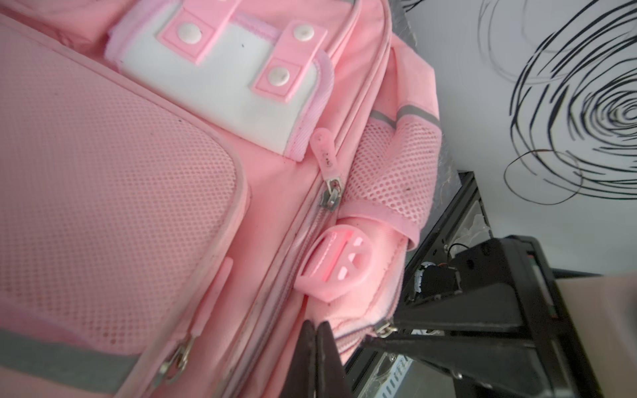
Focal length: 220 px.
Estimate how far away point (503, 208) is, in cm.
54.3
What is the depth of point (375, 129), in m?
0.139
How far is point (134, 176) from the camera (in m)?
0.096
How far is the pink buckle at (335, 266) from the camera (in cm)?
9.1
